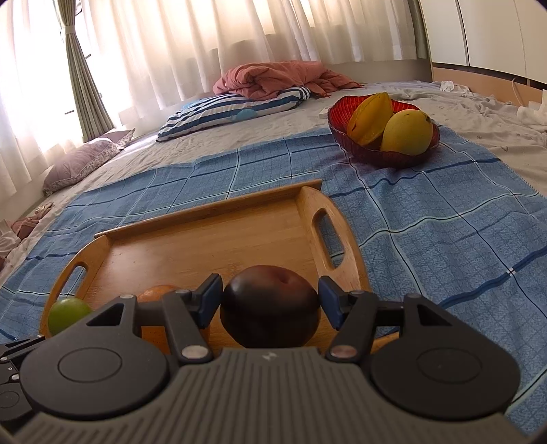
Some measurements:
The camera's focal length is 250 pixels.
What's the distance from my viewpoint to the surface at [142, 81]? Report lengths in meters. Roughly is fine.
1.35 meters
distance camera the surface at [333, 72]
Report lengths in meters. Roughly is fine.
1.26 meters
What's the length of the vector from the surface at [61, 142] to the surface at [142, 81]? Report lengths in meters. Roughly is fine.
0.66 meters
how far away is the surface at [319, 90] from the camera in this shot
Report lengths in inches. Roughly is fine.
45 inches
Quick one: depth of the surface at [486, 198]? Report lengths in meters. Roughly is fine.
0.24 meters
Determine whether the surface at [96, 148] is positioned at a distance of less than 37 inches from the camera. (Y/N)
N
